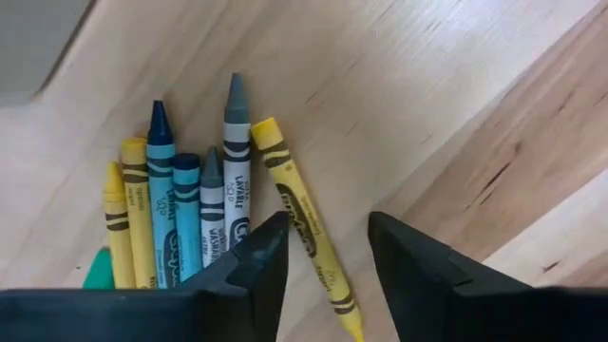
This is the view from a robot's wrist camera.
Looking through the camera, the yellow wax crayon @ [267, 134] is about 93 mm away.
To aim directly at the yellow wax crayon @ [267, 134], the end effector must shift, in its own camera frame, up.
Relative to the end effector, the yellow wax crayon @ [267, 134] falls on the left.
